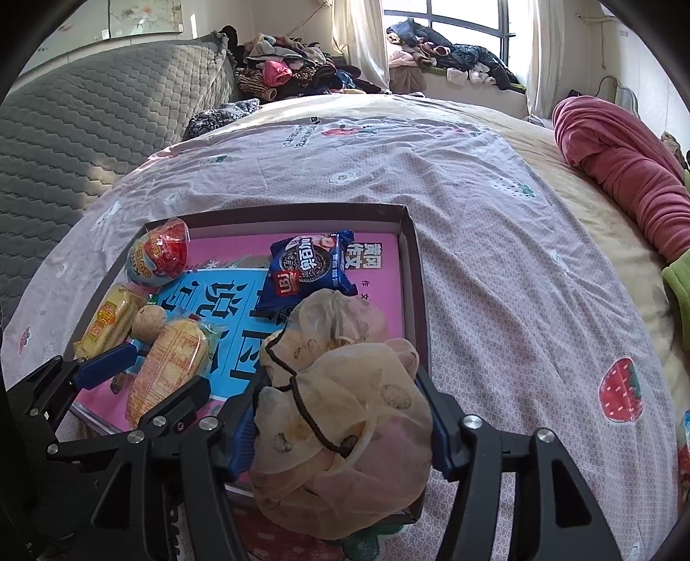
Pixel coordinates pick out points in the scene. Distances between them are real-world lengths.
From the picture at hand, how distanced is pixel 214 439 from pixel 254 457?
0.067 feet

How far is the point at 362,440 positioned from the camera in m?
0.079

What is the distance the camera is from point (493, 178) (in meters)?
0.309

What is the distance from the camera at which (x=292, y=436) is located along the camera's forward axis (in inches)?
3.29

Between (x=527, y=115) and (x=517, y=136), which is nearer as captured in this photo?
(x=517, y=136)

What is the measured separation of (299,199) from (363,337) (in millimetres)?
213

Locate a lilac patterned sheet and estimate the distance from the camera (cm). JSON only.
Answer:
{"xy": [495, 241], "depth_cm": 22.3}

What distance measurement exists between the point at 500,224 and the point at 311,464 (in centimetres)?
27.6

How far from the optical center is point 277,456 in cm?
8.0

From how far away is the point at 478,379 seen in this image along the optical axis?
0.145 m

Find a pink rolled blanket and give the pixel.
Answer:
(620, 172)

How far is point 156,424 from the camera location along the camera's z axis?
2.83 inches

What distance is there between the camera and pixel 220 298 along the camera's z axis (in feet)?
0.662

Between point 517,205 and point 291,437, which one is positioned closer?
point 291,437

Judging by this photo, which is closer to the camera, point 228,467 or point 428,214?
point 228,467

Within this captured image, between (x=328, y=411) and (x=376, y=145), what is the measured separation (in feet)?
1.306

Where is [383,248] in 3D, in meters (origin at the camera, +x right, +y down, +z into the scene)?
(0.035, -0.045, 0.220)

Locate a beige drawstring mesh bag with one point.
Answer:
[345,414]

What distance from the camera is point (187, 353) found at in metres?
0.142

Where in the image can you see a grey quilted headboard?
[87,138]

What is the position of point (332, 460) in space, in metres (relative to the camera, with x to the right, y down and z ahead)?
(-0.003, 0.053, 0.078)
